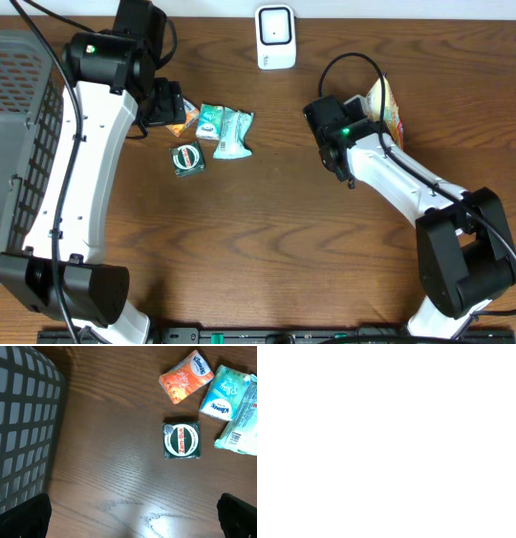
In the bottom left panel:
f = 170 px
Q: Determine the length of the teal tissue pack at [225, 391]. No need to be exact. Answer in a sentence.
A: Based on the photo, the length of the teal tissue pack at [225, 391] is estimated at 7 cm.
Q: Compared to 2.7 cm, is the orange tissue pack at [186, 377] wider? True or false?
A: true
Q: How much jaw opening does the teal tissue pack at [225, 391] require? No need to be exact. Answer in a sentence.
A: A gripper closing on the teal tissue pack at [225, 391] needs an opening of about 5 cm.
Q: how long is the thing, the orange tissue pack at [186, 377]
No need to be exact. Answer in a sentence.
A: From one end to the other, the orange tissue pack at [186, 377] is roughly 8 cm.
